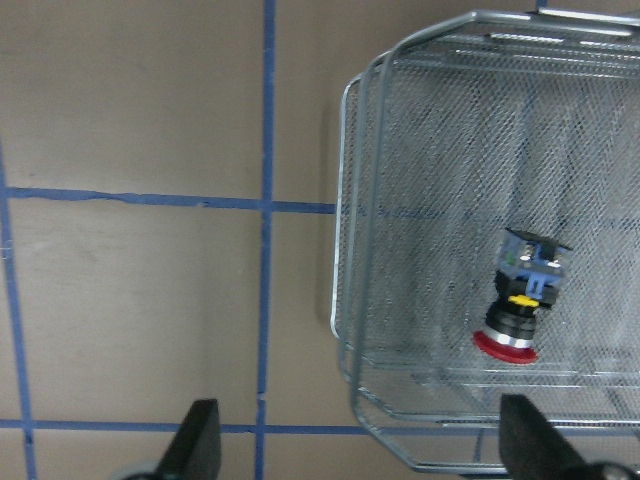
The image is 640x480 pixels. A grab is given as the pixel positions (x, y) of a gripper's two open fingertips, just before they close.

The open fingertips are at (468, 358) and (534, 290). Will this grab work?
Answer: No

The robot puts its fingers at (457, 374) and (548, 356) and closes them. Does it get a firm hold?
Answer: No

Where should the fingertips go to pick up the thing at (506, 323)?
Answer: [[483, 272], [556, 311]]

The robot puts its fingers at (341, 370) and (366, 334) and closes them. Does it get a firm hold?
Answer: No

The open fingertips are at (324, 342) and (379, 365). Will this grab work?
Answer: Yes

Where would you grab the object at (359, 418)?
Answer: [[335, 354], [369, 355]]

